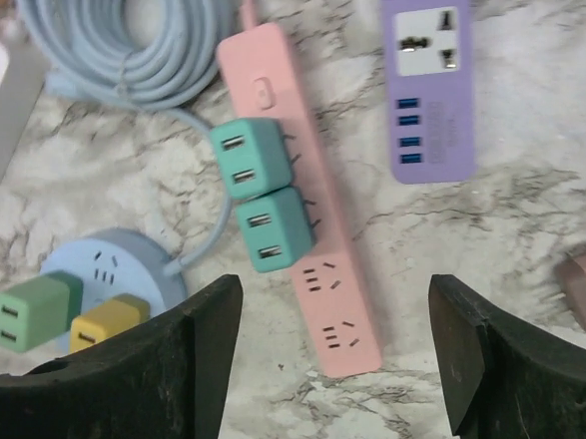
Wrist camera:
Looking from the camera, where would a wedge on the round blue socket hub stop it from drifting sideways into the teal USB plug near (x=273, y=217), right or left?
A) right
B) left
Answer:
A) right
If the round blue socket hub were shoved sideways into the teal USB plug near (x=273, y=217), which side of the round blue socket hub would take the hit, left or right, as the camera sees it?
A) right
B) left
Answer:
A) right
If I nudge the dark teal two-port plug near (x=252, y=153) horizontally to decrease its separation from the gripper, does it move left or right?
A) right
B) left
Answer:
A) right
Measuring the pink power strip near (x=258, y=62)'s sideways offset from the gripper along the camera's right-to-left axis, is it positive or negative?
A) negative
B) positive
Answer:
B) positive
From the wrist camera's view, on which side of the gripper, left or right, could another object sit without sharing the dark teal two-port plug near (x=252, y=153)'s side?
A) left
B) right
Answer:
B) right
